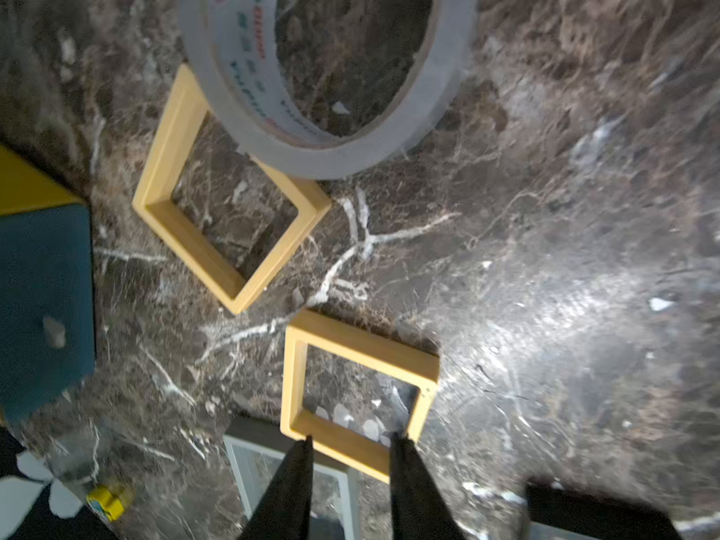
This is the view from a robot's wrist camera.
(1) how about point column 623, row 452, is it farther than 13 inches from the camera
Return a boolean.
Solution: False
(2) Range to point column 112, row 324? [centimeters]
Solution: Around 26.4 centimeters.
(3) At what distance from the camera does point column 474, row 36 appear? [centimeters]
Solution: Around 11.9 centimeters.
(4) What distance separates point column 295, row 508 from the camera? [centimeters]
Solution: Around 6.7 centimeters.
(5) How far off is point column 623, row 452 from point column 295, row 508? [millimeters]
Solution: Around 180 millimeters.
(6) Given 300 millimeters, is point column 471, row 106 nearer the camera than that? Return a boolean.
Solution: True
